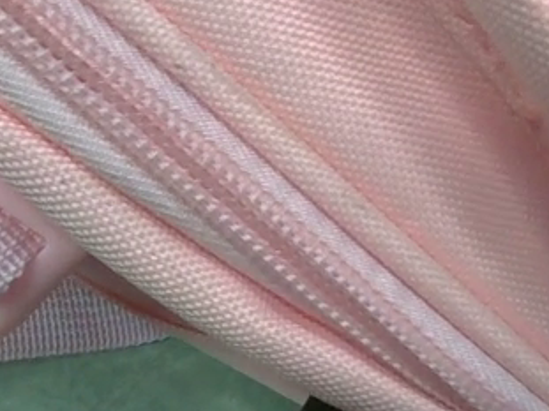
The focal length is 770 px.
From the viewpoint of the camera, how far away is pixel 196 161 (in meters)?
0.084

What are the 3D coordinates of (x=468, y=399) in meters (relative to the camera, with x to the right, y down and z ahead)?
(0.022, 0.022, 0.085)

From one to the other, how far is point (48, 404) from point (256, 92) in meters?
0.111

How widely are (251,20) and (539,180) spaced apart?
0.117 ft

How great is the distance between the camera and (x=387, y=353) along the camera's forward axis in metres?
0.086

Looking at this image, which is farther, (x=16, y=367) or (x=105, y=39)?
(x=16, y=367)

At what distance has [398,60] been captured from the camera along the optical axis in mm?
84

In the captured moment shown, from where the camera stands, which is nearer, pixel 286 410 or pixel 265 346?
pixel 265 346

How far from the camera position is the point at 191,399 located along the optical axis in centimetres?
16.8

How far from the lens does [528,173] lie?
0.271 ft

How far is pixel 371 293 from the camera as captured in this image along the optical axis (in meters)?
0.084

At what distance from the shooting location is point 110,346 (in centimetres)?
17.2

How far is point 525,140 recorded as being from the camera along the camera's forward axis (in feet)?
0.267

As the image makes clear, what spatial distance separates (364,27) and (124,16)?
0.081 feet

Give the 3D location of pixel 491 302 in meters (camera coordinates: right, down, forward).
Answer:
(0.025, 0.011, 0.087)

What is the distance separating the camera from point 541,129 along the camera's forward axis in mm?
79

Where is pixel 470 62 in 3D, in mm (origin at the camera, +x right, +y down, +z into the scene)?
(21, -15, 81)

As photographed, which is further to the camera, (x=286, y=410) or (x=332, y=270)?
(x=286, y=410)

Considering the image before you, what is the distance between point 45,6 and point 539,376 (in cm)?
6.7

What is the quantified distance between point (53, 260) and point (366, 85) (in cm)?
4.1
